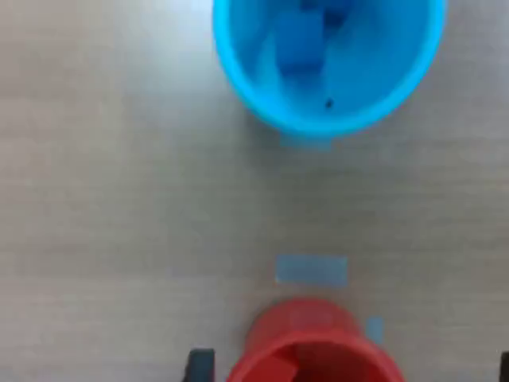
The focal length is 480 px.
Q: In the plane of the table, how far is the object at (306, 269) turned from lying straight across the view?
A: 3°
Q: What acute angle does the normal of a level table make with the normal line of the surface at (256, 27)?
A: 69°
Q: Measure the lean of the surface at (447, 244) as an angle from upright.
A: 90°
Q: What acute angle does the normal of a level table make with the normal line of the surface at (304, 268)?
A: 1°
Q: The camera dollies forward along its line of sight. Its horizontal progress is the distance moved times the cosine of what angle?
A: 83°
